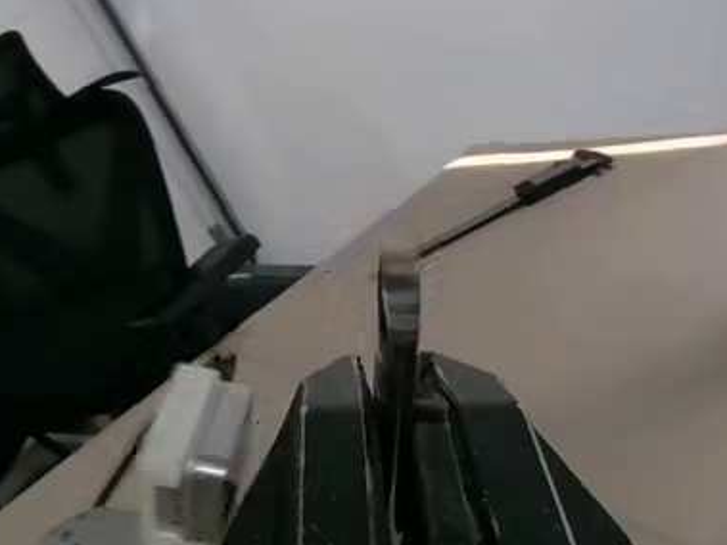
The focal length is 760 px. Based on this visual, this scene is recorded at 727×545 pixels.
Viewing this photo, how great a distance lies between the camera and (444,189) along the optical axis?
0.858 metres

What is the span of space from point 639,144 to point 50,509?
2.080 ft

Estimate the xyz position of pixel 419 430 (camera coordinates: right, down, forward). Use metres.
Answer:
(0.006, 0.016, 0.078)

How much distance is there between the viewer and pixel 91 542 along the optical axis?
11.54 inches

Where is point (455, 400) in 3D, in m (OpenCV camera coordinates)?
(0.010, 0.013, 0.080)

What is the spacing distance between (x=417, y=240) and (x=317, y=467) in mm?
710

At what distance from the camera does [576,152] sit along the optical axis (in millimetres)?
777

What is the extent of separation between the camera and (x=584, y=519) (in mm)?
66

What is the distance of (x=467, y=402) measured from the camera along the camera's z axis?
0.258 ft

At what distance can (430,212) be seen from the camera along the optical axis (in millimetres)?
822

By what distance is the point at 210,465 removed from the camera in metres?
0.235

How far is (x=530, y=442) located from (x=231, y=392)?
0.668 ft

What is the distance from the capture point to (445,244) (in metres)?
0.735

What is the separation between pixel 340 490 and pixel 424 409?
17mm

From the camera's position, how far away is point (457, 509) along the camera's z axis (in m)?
0.068

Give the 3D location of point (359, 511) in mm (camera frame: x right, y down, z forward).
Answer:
(0, 20, 64)
